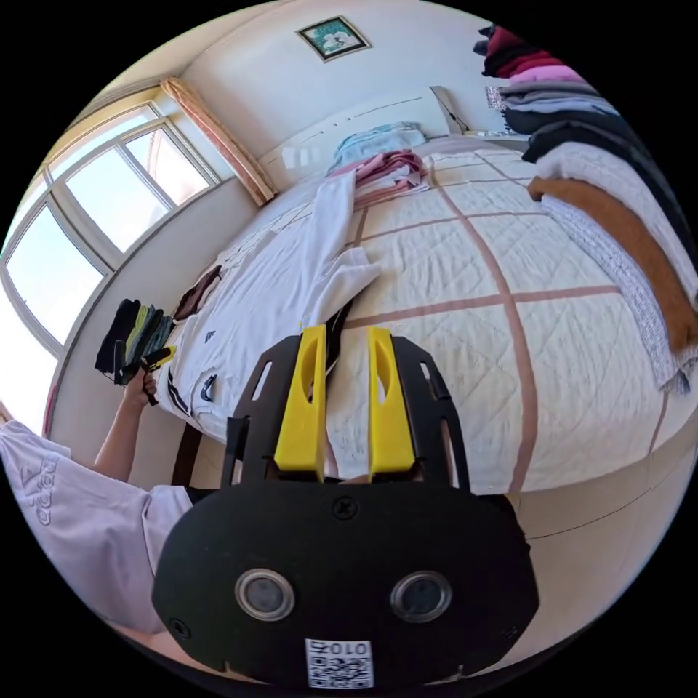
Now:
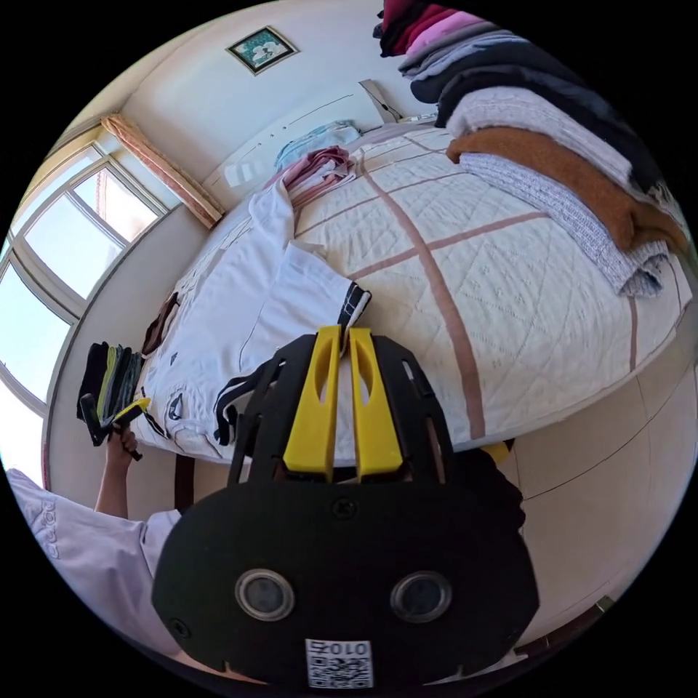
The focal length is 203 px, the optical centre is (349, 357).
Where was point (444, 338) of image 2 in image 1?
[516, 402]
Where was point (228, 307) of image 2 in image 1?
[279, 299]
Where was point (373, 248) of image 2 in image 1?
[455, 281]
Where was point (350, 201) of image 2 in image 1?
[424, 215]
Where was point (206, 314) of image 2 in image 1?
[251, 299]
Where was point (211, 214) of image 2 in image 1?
[263, 192]
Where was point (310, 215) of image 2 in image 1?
[377, 219]
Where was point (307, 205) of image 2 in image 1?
[373, 206]
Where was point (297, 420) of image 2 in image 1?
moved
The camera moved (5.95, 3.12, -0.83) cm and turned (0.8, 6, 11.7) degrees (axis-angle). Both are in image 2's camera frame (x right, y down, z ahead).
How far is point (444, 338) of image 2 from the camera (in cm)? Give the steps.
Same point in image 1: (516, 402)
Lens distortion: too large to triangulate
Depth by eye ~ 17.5 cm
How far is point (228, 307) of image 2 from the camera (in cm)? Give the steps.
Same point in image 1: (279, 299)
Lens distortion: too large to triangulate
Depth by eye ~ 41.5 cm
